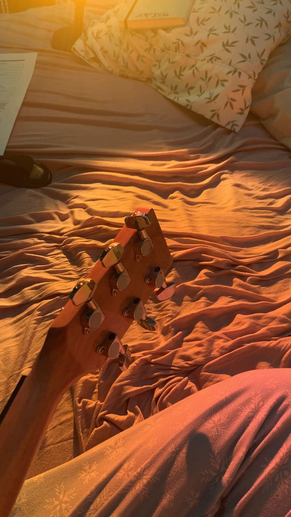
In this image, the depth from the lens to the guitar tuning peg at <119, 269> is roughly 63.7 cm.
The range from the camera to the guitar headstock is 64.8 cm.
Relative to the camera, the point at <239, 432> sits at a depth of 66.9 cm.
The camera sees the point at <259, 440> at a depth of 66.6 cm.
